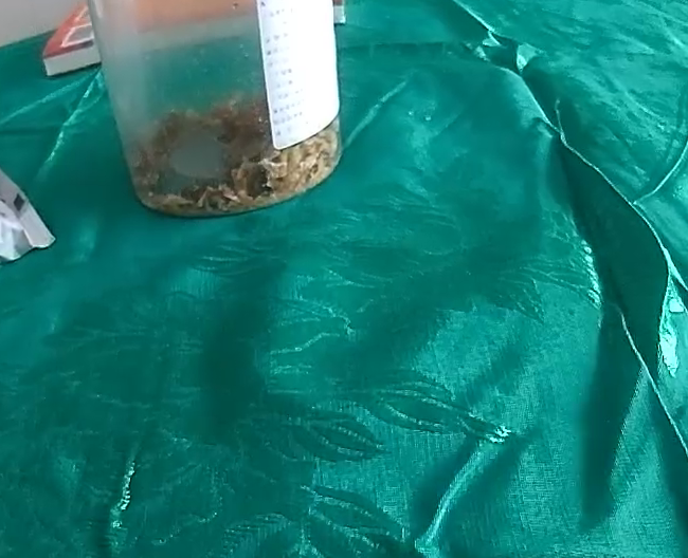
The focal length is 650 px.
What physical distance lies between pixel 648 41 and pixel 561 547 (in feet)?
1.288

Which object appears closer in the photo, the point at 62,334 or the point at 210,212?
the point at 62,334

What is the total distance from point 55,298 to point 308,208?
0.294 feet

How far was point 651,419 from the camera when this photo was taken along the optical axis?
5.46 inches

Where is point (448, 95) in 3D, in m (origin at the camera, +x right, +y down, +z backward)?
(0.047, -0.089, -0.301)

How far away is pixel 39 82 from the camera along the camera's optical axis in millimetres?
413

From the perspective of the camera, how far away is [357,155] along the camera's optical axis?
255 mm

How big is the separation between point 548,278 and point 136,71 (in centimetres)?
14.4

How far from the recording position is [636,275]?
178mm

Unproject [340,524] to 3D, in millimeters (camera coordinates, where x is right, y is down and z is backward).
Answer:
(-1, 49, -126)

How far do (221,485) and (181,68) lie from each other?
0.129 m

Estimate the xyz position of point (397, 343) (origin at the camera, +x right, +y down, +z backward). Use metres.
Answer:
(0.014, 0.017, -0.167)

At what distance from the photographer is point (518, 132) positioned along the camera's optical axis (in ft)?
0.863

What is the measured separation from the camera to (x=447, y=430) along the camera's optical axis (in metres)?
0.143

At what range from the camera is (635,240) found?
0.622ft

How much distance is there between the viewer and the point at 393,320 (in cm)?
17.4

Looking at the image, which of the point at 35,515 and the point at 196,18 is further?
the point at 196,18

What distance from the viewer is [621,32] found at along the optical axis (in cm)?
41.0

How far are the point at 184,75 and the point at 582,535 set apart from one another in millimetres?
172

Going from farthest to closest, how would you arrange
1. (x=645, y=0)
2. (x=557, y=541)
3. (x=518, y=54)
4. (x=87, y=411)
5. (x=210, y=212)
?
(x=645, y=0), (x=518, y=54), (x=210, y=212), (x=87, y=411), (x=557, y=541)

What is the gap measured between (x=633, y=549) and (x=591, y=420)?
0.035m

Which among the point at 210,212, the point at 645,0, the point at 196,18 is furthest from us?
the point at 645,0

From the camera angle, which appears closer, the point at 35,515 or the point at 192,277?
the point at 35,515
